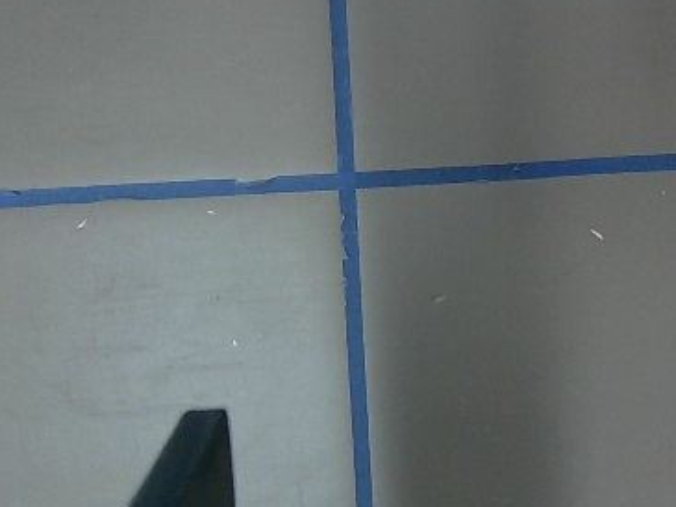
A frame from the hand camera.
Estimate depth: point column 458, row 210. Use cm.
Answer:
51.0
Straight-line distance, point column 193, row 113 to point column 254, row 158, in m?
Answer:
0.043
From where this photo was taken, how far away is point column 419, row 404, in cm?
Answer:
52.4
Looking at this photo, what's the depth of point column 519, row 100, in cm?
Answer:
50.1
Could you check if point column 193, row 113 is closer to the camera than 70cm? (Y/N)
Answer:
Y
